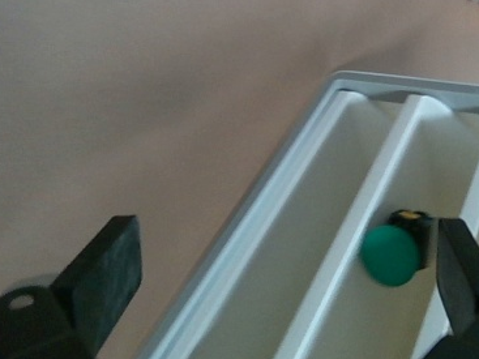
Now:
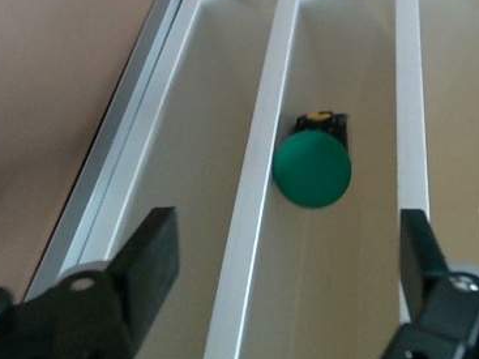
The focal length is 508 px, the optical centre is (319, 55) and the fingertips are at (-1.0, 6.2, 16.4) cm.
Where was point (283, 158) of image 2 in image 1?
[371, 241]
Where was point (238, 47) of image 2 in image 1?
[367, 142]
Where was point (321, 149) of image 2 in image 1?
[401, 242]
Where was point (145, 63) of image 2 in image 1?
[292, 144]
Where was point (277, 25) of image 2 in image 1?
[391, 137]
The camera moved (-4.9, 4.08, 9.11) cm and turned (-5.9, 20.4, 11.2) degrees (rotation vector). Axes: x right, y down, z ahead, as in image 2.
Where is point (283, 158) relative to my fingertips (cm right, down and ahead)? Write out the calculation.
Match in image 1: (371, 241)
Lens distortion: small
Corrected for the turn = (371, 241) rotated by (5.9, -20.4, -11.2) degrees = (220, 190)
Shift in x = 220 - 283 = -63 px
Pixels from centre = 220 - 319 = -99 px
Depth = (focal length * move right - pixels from centre * move ahead) / shift = (508 * (-4.9) - (-99) * 9.11) / (-63) = (-2489.2 - (-901.89)) / (-63) = -1587.31 / (-63) = 25.2 cm
Right of the camera = (x - centre x) * depth / focal length = (283 - 319) * 25.2 / 508 = -1.8 cm
Down from the camera = (y - centre y) * depth / focal length = (158 - 55) * 25.2 / 508 = 5.1 cm
From the fingertips = (right, down, depth) - fingertips = (-1.8, 5.1, 25.2) - (-1.0, 6.2, 16.4) = (-0.8, -1.1, 8.8) cm
Would closing now pinch that exact spot? no
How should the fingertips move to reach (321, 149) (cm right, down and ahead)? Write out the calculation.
Match in image 1: (401, 242)
Lens distortion: small
Corrected for the turn = (401, 242) rotated by (5.9, -20.4, -11.2) degrees = (248, 183)
Shift in x = 248 - 321 = -73 px
Pixels from centre = 248 - 319 = -71 px
Depth = (focal length * move right - pixels from centre * move ahead) / shift = (508 * (-4.9) - (-71) * 9.11) / (-73) = (-2489.2 - (-646.81)) / (-73) = -1842.39 / (-73) = 25.2 cm
Right of the camera = (x - centre x) * depth / focal length = (321 - 319) * 25.2 / 508 = 0.1 cm
Down from the camera = (y - centre y) * depth / focal length = (149 - 55) * 25.2 / 508 = 4.7 cm
From the fingertips = (right, down, depth) - fingertips = (0.1, 4.7, 25.2) - (-1.0, 6.2, 16.4) = (1.1, -1.5, 8.8) cm
Would closing now pinch that exact spot? no
